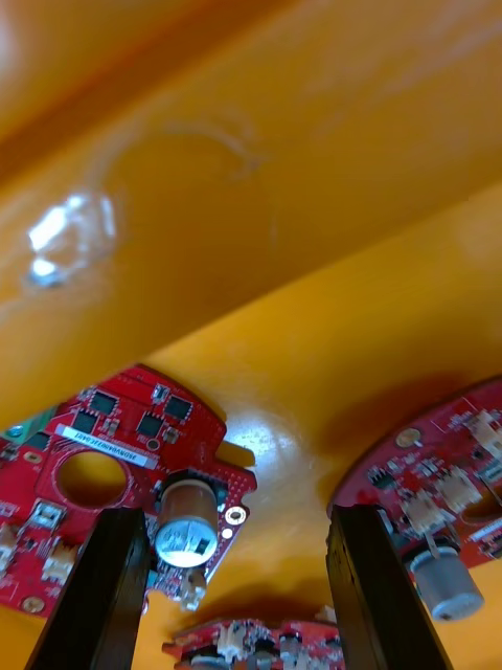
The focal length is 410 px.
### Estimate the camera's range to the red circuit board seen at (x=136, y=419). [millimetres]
109 mm

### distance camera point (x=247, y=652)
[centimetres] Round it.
15 cm

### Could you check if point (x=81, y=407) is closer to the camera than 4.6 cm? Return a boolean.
false

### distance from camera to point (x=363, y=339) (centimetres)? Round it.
10 cm

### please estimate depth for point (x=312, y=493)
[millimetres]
127 mm

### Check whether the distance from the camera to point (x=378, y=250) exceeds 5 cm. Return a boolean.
true

